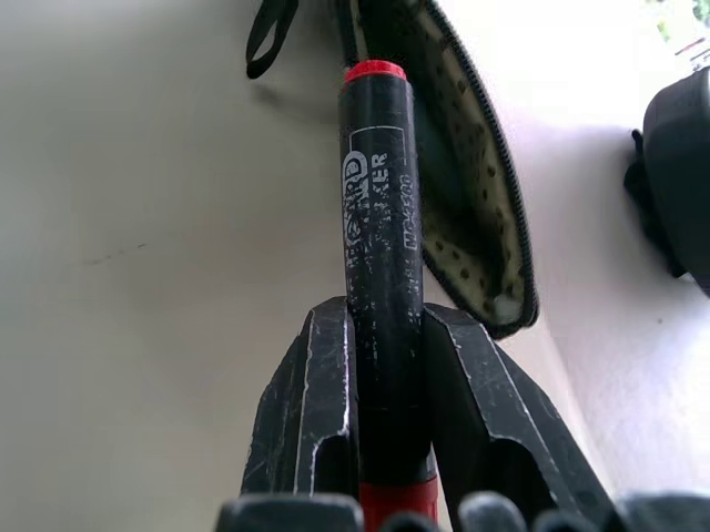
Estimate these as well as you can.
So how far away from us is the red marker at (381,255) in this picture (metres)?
0.089 m

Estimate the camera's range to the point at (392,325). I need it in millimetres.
86 mm

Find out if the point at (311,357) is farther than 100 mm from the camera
no

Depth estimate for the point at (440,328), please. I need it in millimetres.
81 mm

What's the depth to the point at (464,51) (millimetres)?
156 mm

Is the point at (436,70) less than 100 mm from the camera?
no

